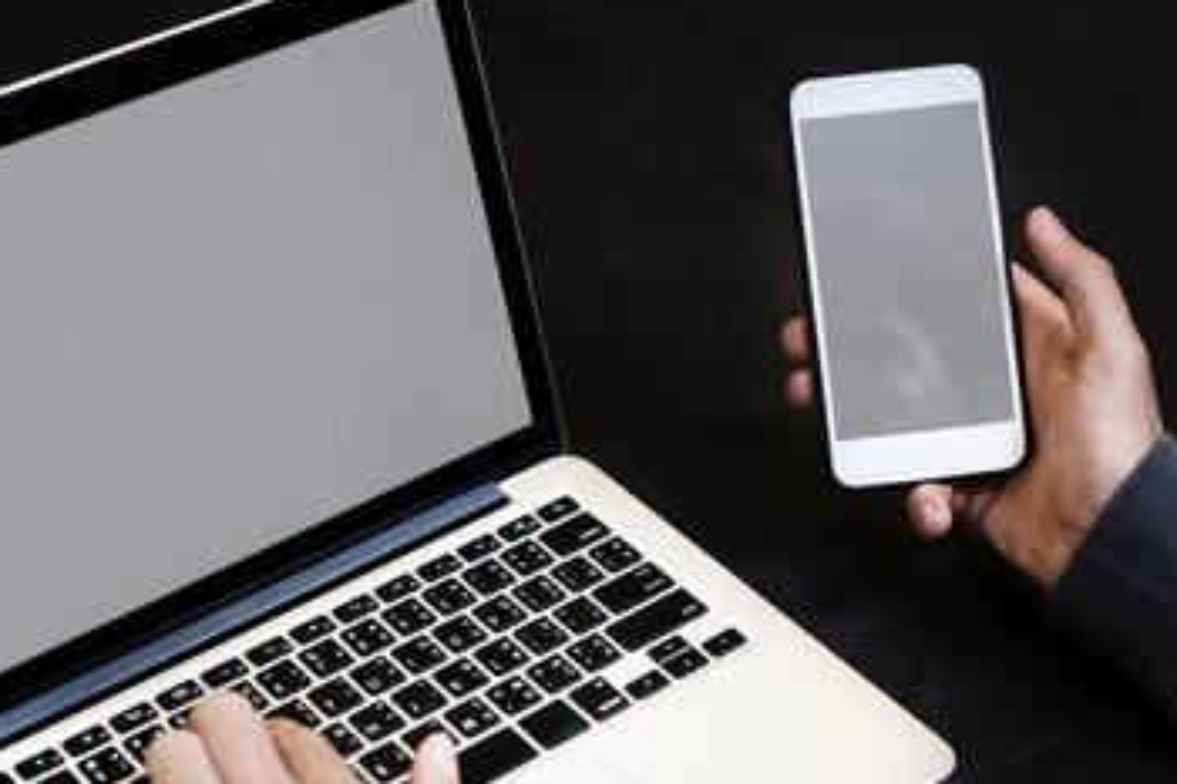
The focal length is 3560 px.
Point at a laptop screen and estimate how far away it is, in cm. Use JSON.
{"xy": [142, 348], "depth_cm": 119.3}
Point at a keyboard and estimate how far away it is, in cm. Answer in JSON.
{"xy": [378, 688], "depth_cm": 118.9}
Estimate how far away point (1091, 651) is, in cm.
123.6
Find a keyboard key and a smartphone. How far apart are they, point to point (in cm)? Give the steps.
Keyboard key: at (657, 620), depth ≈ 121.9 cm
Smartphone: at (906, 277), depth ≈ 125.1 cm
Offset in the image plane ≈ 14.9 cm
Depth offset = 125.1 - 121.9 = 3.2 cm
Straight-line distance = sqrt(offset in the image plane^2 + depth offset^2) = sqrt(14.9^2 + 3.2^2) = 15.2 cm
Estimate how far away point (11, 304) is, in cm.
116.3
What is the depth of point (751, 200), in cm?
144.6
